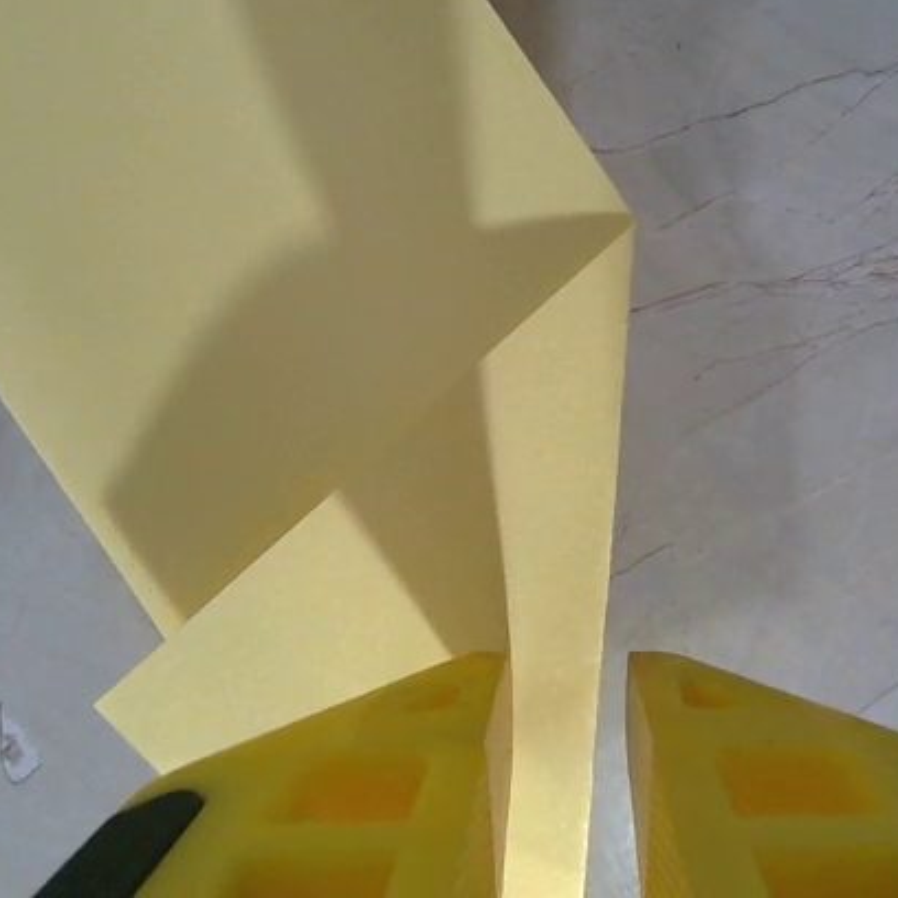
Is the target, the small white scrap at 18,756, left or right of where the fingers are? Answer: Left, no doubt.
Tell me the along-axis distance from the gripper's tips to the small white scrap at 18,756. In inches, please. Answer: That'd be 0.8 inches.
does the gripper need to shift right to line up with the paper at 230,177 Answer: no
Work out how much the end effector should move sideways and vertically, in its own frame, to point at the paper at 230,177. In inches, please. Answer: Move 1.7 inches left and 1.8 inches up.
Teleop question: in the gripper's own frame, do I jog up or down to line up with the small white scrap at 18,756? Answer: Move the gripper down.
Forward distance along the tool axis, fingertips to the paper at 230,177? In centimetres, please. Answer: 4.1 centimetres forward.
